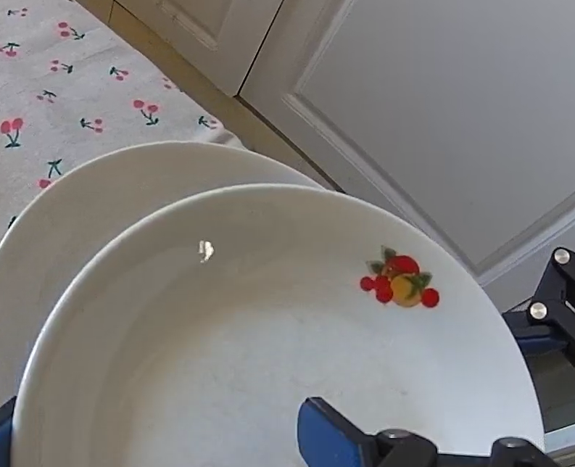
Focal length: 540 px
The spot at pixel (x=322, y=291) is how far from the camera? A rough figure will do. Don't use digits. eighteen centimetres
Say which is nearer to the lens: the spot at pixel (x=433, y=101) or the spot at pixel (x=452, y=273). the spot at pixel (x=452, y=273)
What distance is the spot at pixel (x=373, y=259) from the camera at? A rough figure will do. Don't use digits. eighteen centimetres
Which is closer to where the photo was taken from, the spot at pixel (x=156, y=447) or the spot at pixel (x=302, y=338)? the spot at pixel (x=156, y=447)
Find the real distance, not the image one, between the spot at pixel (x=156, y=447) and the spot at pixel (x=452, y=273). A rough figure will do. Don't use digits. twelve centimetres
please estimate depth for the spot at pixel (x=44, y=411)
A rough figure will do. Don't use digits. twelve centimetres
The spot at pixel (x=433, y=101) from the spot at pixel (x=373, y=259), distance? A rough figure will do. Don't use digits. sixty-two centimetres
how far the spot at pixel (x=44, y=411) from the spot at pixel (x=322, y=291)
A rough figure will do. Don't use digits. ten centimetres
